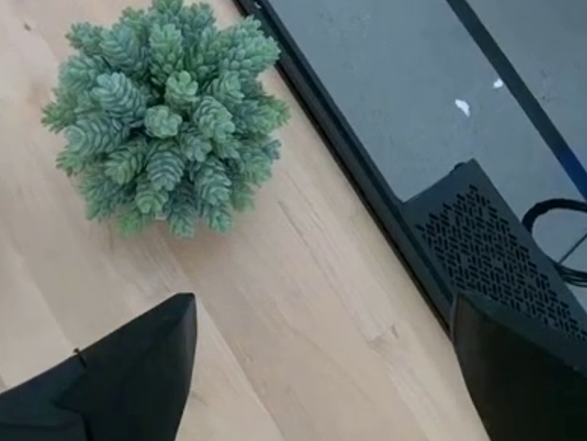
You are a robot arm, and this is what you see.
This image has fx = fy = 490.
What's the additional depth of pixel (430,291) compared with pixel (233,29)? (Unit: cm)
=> Roughly 11.1 cm
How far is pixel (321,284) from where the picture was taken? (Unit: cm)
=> Roughly 39.5 cm
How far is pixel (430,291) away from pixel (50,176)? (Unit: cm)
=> Roughly 31.5 cm
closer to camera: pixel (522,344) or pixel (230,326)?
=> Pixel (522,344)
